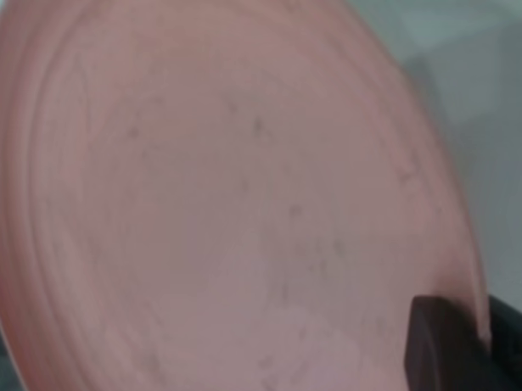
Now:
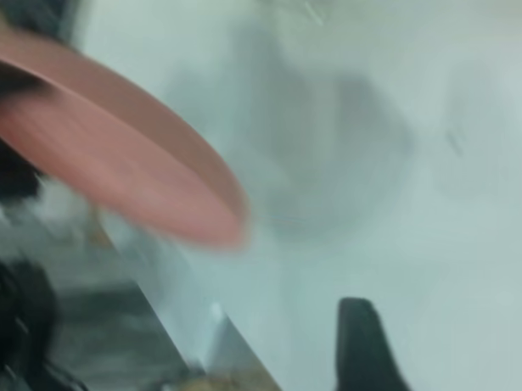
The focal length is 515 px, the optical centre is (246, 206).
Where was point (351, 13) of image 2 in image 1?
out of view
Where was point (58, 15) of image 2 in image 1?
out of view
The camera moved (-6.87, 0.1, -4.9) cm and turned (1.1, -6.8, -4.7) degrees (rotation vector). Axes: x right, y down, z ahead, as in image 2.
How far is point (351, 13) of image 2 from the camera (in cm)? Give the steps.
Match in image 1: out of view, so can't triangulate
Depth by eye ~ 36.8 cm
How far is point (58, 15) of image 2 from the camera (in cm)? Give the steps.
Match in image 1: out of view, so can't triangulate
Depth by eye ~ 78.2 cm
